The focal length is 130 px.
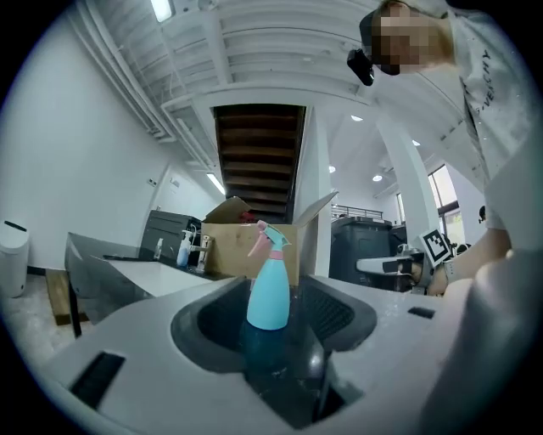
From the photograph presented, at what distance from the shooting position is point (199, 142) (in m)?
2.01

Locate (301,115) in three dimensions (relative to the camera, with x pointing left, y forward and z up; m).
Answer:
(-0.360, 1.396, 1.293)

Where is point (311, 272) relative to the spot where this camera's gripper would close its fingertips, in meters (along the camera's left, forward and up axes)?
(-0.246, 0.689, -0.326)

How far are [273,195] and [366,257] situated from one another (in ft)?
5.84

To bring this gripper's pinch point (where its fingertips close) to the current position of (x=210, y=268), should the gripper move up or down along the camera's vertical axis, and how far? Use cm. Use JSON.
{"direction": "down", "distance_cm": 21.5}

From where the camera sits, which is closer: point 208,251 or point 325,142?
point 208,251

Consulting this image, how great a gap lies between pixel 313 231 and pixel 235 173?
5.814ft

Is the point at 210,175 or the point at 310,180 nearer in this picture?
the point at 310,180

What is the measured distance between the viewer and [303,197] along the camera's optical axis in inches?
59.73

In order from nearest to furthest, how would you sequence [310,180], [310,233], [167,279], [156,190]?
[167,279] < [310,233] < [310,180] < [156,190]

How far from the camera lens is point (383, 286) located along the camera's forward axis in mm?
197

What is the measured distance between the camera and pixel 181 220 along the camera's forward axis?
0.85 metres

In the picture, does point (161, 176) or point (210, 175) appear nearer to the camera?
point (161, 176)

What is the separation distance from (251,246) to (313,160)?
1026 millimetres

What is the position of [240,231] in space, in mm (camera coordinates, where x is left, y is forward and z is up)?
(157, 590, -75)

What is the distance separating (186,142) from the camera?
178.3 centimetres

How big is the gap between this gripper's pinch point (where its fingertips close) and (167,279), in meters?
0.63

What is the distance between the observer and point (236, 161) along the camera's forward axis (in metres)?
2.00

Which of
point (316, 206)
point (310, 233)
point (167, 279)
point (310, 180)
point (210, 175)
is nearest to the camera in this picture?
point (167, 279)

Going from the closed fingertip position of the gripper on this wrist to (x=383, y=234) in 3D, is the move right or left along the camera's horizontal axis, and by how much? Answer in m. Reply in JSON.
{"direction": "right", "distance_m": 0.915}

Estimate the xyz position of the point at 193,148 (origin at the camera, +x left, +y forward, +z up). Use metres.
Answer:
(1.470, 1.978, 1.243)

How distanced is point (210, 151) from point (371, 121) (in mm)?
2749

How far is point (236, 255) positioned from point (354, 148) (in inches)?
88.55

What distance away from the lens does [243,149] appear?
5.980 ft

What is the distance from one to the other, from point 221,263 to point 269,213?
2.05m

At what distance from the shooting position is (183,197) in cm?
259.3

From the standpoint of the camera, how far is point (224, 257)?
1.908ft
